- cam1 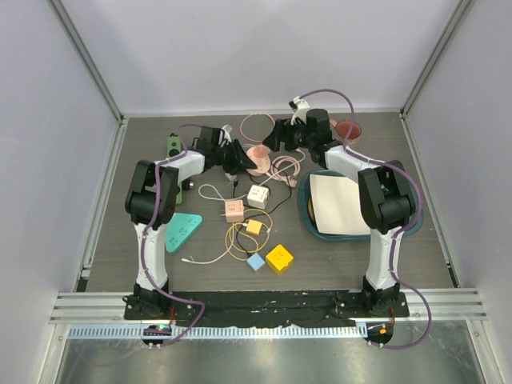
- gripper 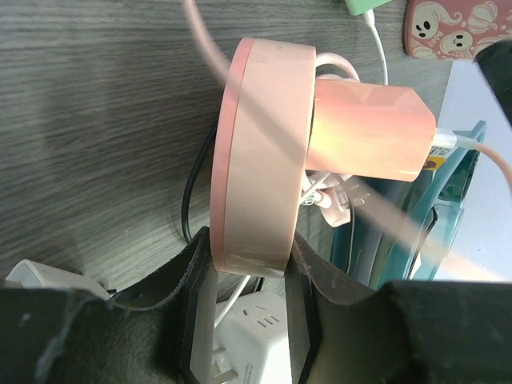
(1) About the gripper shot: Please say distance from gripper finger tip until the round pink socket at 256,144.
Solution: 2.5 inches, roughly.
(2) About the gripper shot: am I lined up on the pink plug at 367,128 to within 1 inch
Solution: Nope
